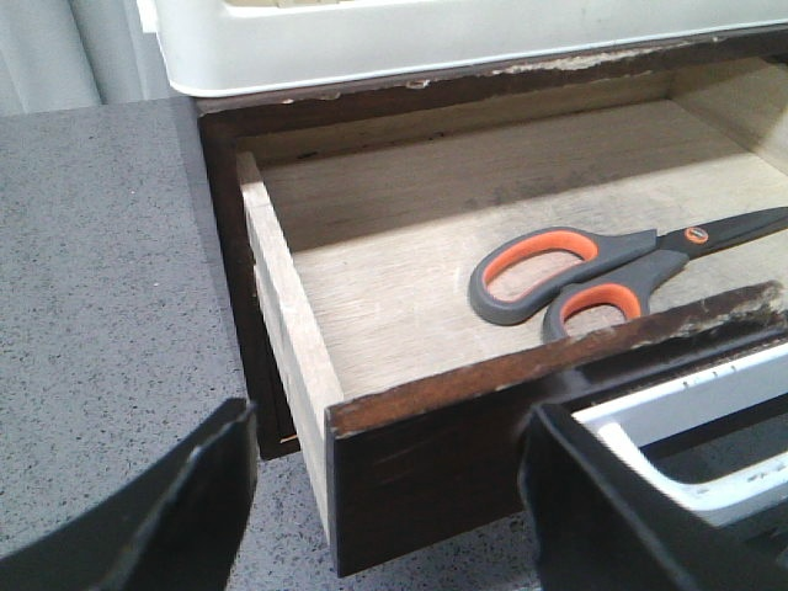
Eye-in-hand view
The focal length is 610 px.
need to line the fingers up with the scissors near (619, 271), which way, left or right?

Pretty sure it's right.

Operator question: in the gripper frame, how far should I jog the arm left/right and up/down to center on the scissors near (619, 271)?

Shift 0.105 metres to the right and 0.026 metres down.

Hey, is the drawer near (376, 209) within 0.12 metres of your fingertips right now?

Nope

